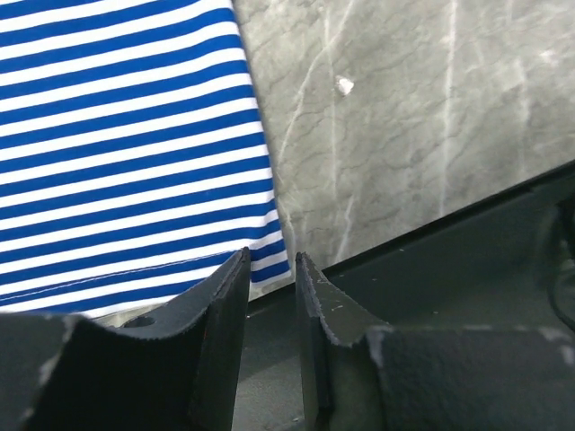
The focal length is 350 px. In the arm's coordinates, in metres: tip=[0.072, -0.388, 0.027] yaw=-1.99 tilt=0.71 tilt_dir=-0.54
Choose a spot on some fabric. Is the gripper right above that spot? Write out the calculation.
Fabric: pixel (137, 183)
Where the gripper would land: (270, 250)
Gap right in the picture ≈ -0.059 m
Gap up in the picture ≈ 0.031 m
Picture right, in the arm's axes = (cos(yaw), sin(yaw)) = (cos(-1.99), sin(-1.99)) = (-0.407, -0.913)
Picture up, in the arm's axes = (-sin(yaw), cos(yaw)) = (0.913, -0.407)
Move = gap right × picture right + gap up × picture up = -0.059 × (-0.407, -0.913) + 0.031 × (0.913, -0.407) = (0.052, 0.041) m
New position = tip + move = (0.072, -0.388) + (0.052, 0.041) = (0.124, -0.347) m
Length of the move = √(0.052² + 0.041²) = 0.066 m
Lined up (within 0.02 m)? 0.066 ≥ 0.02, so no
